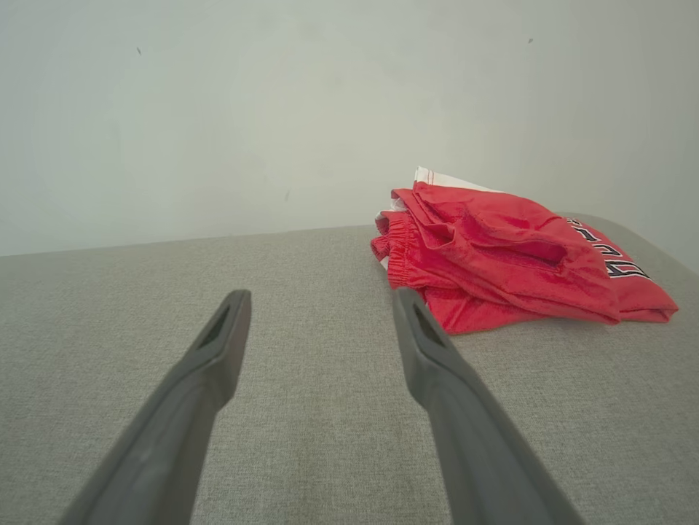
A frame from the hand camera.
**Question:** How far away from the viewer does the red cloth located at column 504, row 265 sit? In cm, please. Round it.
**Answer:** 25 centimeters.

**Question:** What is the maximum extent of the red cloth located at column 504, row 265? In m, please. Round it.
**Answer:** 0.22 meters.

